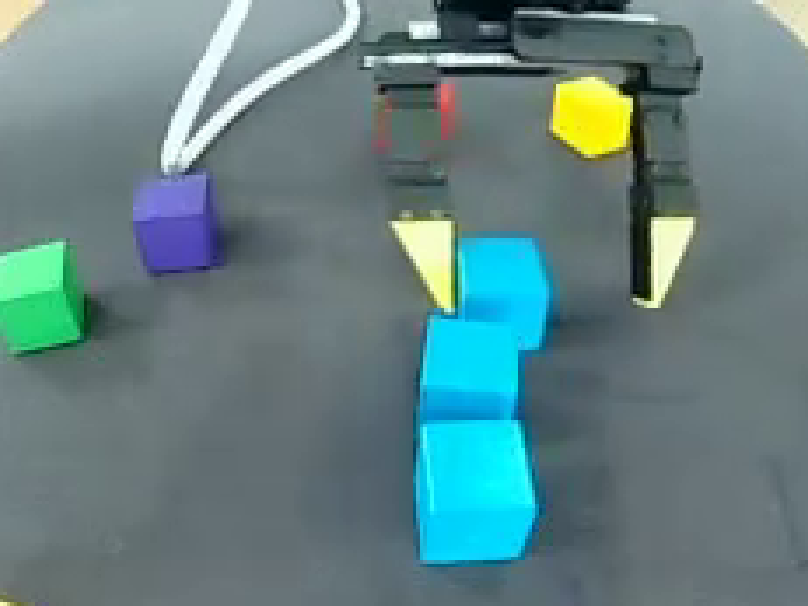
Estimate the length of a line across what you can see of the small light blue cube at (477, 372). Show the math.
Actual size ≈ 3.0 cm
Edge pixels: (421, 368), (518, 376)
Size in the image = √((518 - 421)² + (376 - 368)²) = 97 px
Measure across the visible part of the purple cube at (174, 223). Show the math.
Actual size ≈ 4.0 cm
Edge pixels: (168, 176), (181, 270)
Size in the image = √((181 - 168)² + (270 - 176)²) = 95 px
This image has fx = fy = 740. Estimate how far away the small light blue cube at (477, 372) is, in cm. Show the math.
Distance from the camera = focal length · actual size / size in the image = 740 · 3.0 / 97 = 22.9 cm
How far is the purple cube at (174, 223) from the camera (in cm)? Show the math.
Distance from the camera = focal length · actual size / size in the image = 740 · 4.0 / 95 = 31.2 cm
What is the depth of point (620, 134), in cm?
34.8
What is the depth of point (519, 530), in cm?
19.9
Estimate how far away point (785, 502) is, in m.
0.21
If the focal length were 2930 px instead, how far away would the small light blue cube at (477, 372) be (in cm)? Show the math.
Distance from the camera = focal length · actual size / size in the image = 2930 · 3.0 / 97 = 90.6 cm
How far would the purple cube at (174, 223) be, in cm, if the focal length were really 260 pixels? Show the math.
Distance from the camera = focal length · actual size / size in the image = 260 · 4.0 / 95 = 10.9 cm
